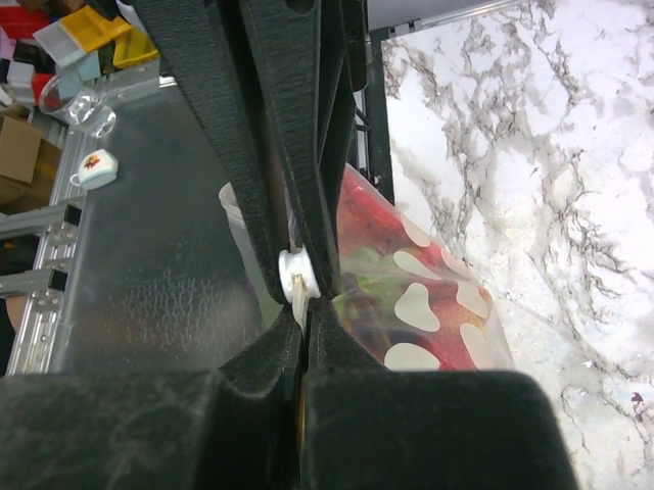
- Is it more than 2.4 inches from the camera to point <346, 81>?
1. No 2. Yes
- 2. Yes
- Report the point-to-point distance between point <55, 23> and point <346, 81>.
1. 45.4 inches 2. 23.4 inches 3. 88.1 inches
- 3. 88.1 inches
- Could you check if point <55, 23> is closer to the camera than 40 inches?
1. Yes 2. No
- 2. No
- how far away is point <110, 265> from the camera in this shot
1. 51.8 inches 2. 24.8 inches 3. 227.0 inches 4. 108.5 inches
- 2. 24.8 inches
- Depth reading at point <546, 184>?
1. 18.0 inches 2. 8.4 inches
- 1. 18.0 inches
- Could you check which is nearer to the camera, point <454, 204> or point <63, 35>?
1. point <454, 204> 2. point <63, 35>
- 1. point <454, 204>
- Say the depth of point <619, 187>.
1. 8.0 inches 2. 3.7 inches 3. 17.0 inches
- 3. 17.0 inches
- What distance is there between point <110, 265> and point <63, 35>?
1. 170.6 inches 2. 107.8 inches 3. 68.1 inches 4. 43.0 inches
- 3. 68.1 inches
